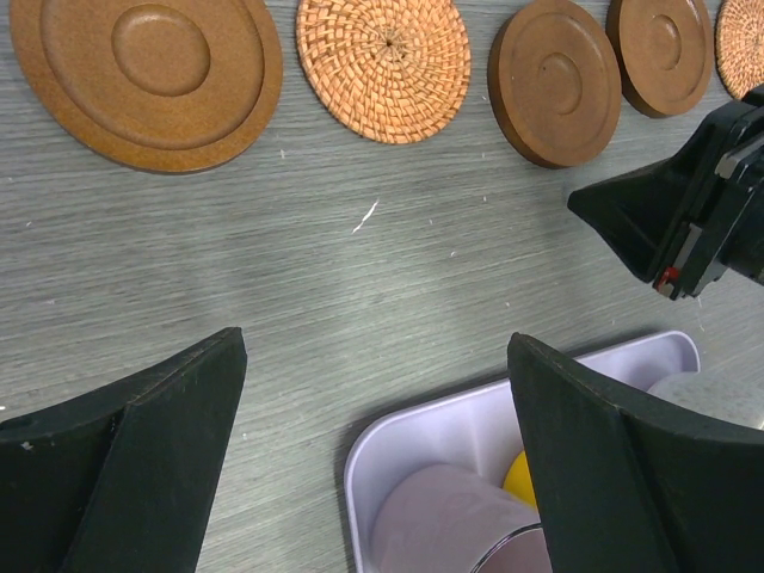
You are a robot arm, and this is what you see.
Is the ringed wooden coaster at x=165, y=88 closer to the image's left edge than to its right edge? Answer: yes
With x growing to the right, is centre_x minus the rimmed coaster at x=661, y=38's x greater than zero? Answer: no
